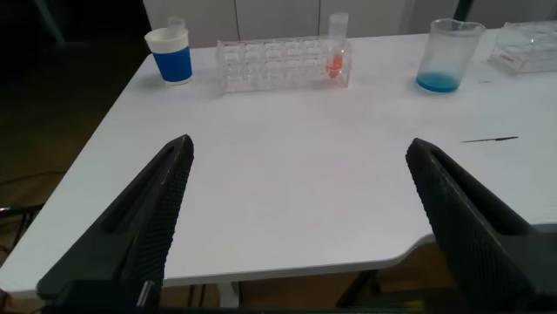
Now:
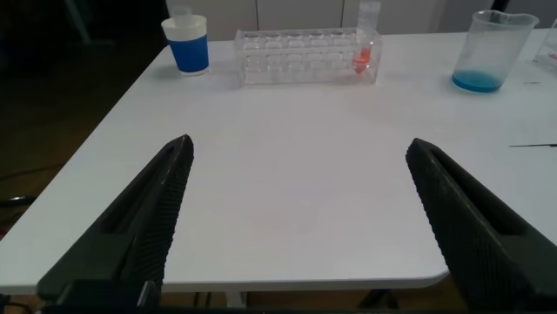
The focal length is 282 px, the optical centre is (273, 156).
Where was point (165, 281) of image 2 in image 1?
[165, 278]
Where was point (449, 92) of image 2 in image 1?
[414, 93]
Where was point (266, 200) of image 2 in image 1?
[252, 200]
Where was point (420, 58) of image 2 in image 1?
[389, 60]
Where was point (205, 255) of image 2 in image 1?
[201, 252]
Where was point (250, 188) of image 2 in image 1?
[237, 191]
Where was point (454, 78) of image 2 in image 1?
[418, 79]
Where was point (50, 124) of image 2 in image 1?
[28, 132]
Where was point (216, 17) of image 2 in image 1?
[195, 20]
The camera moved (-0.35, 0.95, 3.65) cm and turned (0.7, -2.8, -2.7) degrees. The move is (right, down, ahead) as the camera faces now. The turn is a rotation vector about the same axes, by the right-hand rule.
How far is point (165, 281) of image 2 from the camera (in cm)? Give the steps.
In image 1: (165, 278)
Lens distortion: small
With the camera's turn undone = (165, 278) rotated by (-0.7, 2.8, 2.7) degrees = (174, 275)
Shift in x = 174 - 165 = 9 px, too small to triangulate
Depth: about 23.3 cm
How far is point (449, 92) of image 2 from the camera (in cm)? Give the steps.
In image 1: (414, 93)
Lens distortion: small
With the camera's turn undone = (414, 93) rotated by (-0.7, 2.8, 2.7) degrees = (434, 102)
Shift in x = 434 - 449 = -15 px
Pixels from centre = 434 - 273 = 161 px
Depth = (focal length * move right - pixels from centre * move ahead) / shift = (282 * (-0.35) - 161 * 3.65) / (-15) = (-98.7 - 587.65) / (-15) = -686.35 / (-15) = 45.8 cm
